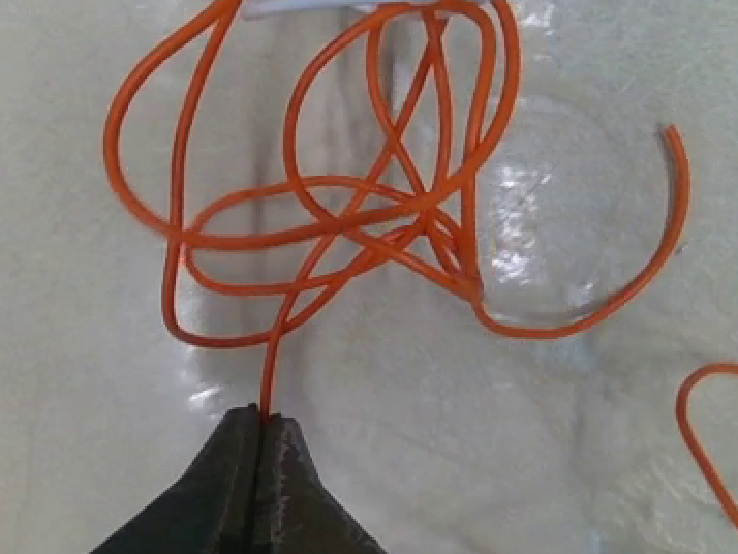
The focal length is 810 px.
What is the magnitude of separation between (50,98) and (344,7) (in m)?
0.057

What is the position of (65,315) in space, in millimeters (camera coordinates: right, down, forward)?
(-63, 8, 161)

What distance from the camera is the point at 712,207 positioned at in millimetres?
161

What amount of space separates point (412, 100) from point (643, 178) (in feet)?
0.154

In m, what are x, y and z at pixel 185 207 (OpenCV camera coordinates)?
(-0.036, -0.013, 0.156)

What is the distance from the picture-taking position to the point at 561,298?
16.5 centimetres

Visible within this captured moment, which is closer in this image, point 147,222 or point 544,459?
point 147,222

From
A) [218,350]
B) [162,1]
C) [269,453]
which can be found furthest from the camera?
[218,350]

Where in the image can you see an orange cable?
(431, 220)

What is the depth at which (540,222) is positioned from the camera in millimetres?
160

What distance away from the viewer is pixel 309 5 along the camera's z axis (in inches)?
5.67

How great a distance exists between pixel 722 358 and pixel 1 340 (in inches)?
5.89

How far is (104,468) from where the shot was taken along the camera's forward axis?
0.566 ft

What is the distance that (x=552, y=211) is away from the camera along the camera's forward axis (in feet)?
0.523

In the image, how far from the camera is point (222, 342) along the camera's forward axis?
0.540 feet

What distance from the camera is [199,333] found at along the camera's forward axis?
0.537ft

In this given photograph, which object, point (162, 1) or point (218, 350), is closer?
point (162, 1)
